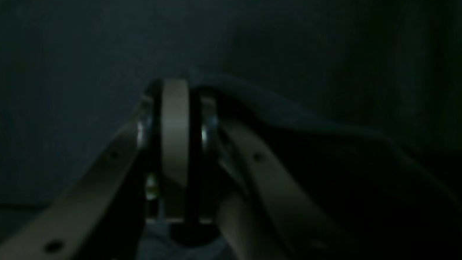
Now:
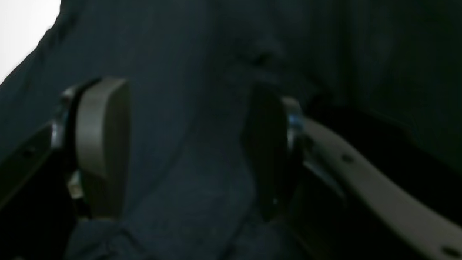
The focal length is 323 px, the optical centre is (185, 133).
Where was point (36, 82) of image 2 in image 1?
out of view
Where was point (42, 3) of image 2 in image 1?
out of view
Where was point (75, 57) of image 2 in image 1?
out of view
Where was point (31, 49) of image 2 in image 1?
out of view
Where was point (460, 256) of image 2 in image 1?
on the gripper
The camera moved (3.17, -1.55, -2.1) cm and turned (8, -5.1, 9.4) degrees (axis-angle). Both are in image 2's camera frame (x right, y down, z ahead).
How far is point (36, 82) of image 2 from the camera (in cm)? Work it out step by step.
Same point in image 1: out of view, so can't triangulate
Depth ≈ 35.9 cm
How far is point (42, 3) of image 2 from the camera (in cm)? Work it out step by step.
Same point in image 1: out of view, so can't triangulate
Depth ≈ 35.4 cm
